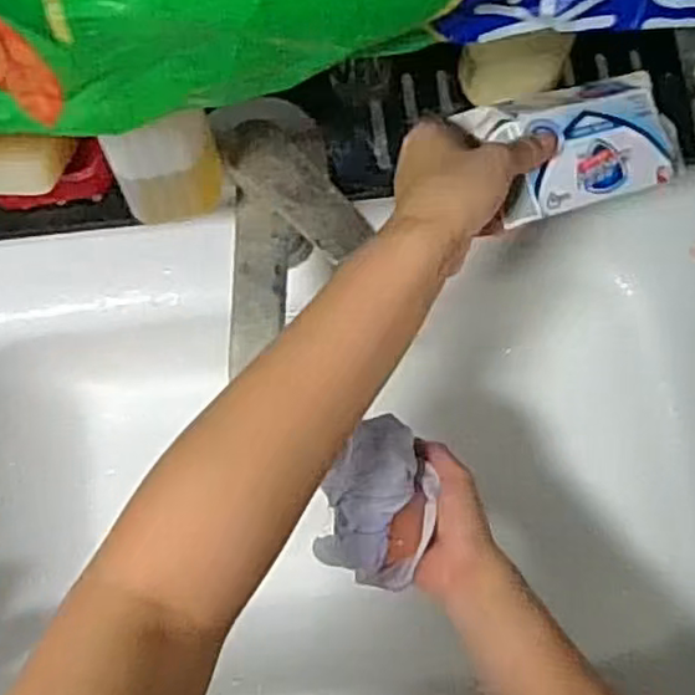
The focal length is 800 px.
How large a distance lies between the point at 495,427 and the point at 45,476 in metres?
0.42

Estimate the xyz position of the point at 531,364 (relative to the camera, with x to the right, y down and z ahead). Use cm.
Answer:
(17.0, 1.7, 74.1)

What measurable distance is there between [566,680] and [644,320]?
0.32 meters

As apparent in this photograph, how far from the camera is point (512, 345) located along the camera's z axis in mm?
746

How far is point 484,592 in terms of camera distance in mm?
506

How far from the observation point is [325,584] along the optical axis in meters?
0.64

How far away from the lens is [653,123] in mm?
491

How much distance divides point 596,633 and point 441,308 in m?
0.32

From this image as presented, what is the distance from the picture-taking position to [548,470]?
74.1 centimetres

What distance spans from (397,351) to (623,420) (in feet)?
1.19

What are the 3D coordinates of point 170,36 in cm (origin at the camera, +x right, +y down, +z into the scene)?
(-6.4, -11.2, 29.4)

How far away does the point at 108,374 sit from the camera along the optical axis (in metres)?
0.78

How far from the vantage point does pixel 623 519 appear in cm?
68.9

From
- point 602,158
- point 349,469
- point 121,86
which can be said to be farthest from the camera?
point 349,469

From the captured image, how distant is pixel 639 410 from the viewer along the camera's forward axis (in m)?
0.68

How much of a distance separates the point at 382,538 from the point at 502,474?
0.857ft

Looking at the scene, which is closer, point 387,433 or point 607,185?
point 607,185

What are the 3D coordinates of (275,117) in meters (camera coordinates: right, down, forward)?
(-0.047, -0.149, 0.530)

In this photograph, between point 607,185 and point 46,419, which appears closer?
point 607,185

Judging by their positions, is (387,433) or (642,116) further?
(387,433)

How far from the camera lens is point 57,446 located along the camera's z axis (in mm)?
741

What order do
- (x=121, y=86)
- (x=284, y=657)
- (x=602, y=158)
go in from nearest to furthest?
1. (x=121, y=86)
2. (x=602, y=158)
3. (x=284, y=657)

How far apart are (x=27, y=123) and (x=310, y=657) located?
1.494 feet
